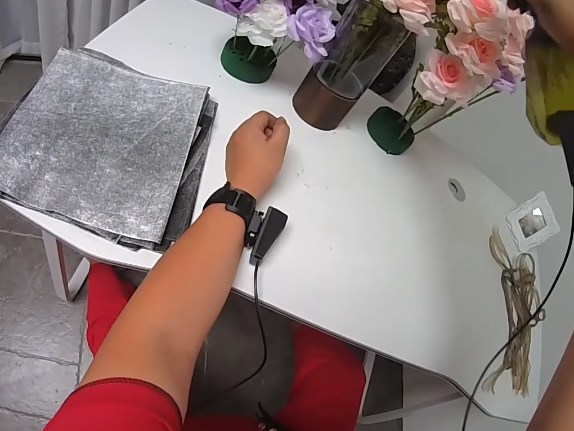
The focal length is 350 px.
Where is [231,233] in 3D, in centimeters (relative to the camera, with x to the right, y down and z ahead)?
(-6.0, 2.0, 37.7)

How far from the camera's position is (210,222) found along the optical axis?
37.1cm

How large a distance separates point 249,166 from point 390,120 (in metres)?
0.36

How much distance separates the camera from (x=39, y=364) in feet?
2.60

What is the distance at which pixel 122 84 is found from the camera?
45.5cm

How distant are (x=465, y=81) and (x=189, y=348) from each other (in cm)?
47.5

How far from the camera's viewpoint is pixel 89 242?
0.35 meters

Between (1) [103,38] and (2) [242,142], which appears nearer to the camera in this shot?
(2) [242,142]

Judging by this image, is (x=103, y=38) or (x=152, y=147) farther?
(x=103, y=38)

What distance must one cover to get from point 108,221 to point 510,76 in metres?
0.64

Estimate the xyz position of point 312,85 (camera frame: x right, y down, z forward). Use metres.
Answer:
(0.048, -0.217, 0.556)

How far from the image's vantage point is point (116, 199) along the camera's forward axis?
1.251ft

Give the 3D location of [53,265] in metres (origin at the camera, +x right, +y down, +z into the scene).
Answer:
(-0.565, 0.127, 0.704)

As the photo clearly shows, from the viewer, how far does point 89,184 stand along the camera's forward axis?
371 millimetres

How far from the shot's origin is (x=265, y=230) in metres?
0.42

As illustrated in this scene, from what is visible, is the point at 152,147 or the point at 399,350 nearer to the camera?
the point at 152,147

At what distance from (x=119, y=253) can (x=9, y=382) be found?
86.8cm

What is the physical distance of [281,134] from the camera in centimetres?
44.5

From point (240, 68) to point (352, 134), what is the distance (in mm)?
240

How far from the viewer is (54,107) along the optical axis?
0.39 meters

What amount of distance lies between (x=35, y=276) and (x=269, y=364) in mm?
863
